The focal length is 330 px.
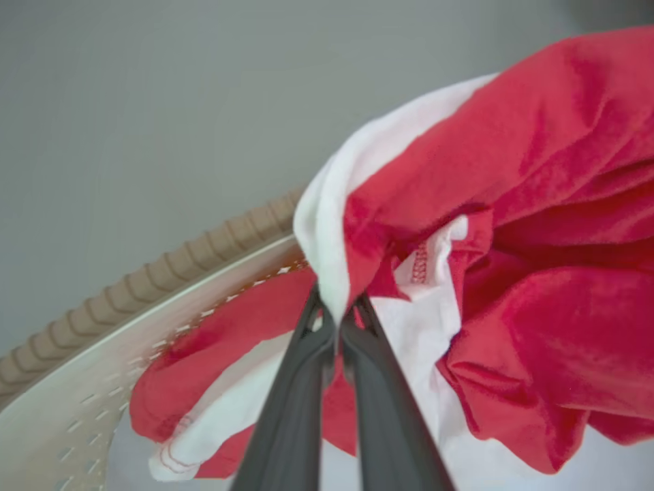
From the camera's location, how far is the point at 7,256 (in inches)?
10.68

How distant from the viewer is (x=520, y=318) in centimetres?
13.3

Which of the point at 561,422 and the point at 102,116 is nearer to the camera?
the point at 561,422

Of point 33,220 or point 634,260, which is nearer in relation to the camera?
point 634,260

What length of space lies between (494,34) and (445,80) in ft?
0.202

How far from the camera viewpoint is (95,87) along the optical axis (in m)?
0.286

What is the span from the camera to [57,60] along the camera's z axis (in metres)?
0.290

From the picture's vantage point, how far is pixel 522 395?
13.5 centimetres

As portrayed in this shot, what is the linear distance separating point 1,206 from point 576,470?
460mm

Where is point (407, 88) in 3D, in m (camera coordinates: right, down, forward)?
(0.067, -0.131, 0.280)

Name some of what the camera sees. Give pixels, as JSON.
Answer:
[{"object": "basket", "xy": [100, 354]}]

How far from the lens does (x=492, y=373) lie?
13.4cm

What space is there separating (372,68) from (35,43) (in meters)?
0.300

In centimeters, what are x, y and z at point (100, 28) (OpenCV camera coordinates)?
(-19.9, -19.2, 29.2)

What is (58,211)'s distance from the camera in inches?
10.81

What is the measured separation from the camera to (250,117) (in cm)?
28.0

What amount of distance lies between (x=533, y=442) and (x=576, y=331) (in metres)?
0.056
